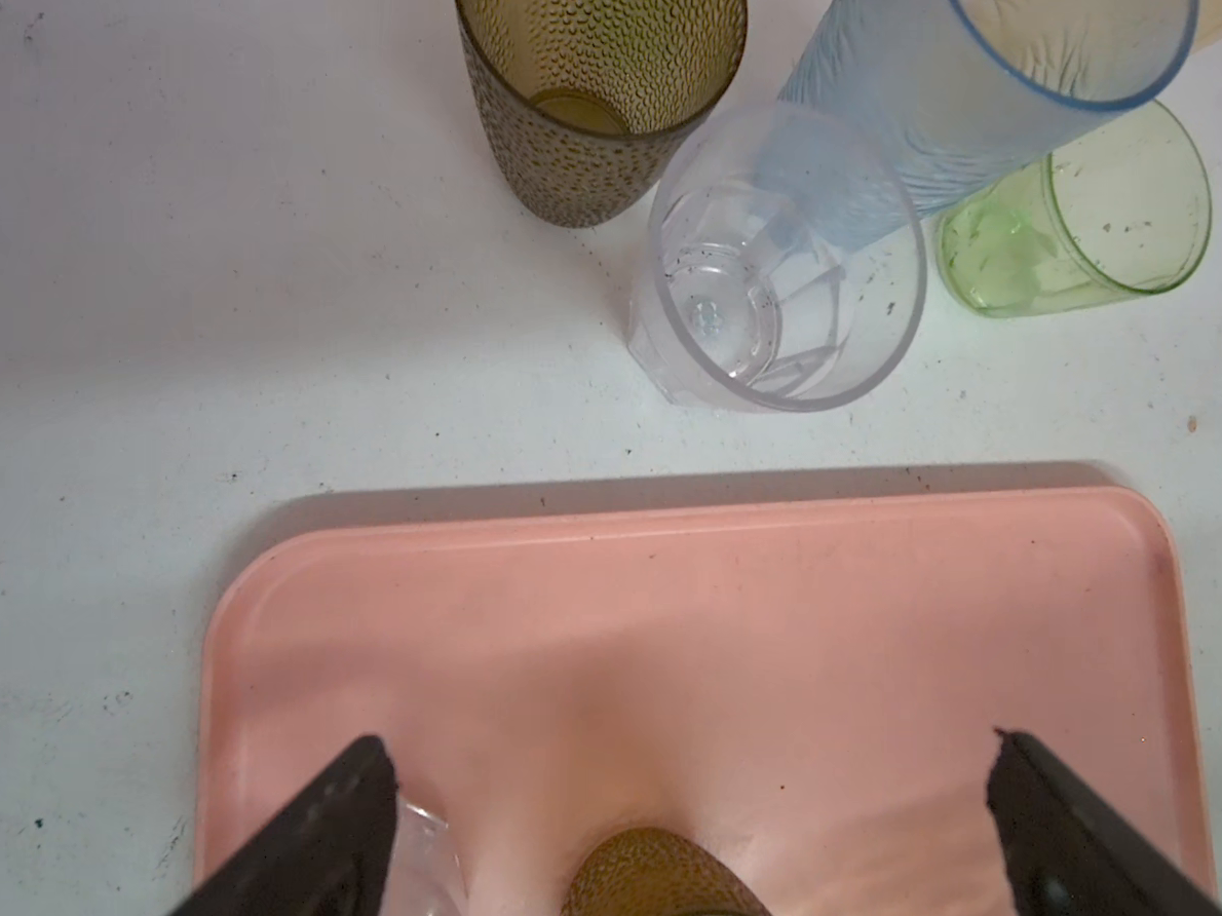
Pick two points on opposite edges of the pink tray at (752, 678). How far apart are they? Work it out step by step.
Physical size ~ 38.8 cm
Edges: (199, 787), (1196, 744)
Size in pixels = sqrt((1196 - 199)**2 + (787 - 744)**2) = 998 px
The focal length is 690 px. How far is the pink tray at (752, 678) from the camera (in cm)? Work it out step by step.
Depth = focal length * physical size / size in pixels = 690 * 38.8 / 998 = 26.8 cm
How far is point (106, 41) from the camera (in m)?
0.23
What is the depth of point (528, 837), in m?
0.23
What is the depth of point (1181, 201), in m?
0.26
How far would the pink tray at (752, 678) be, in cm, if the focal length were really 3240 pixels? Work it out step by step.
Depth = focal length * physical size / size in pixels = 3240 * 38.8 / 998 = 126.0 cm
